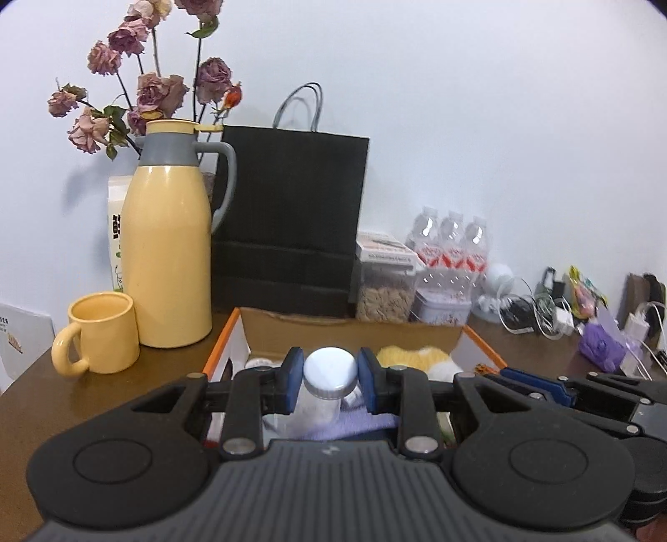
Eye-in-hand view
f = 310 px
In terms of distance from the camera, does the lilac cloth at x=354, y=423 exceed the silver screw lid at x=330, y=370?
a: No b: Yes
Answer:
b
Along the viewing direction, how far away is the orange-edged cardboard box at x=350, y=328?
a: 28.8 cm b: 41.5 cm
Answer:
b
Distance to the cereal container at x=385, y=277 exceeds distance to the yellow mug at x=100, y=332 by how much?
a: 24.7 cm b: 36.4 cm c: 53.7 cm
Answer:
a
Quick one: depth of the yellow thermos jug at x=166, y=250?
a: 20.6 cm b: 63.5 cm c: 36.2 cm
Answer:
c
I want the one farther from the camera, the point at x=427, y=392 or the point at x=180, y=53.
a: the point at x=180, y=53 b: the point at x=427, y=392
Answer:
a
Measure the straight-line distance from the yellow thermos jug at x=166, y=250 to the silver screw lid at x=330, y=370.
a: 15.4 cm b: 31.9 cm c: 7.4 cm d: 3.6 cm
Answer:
b
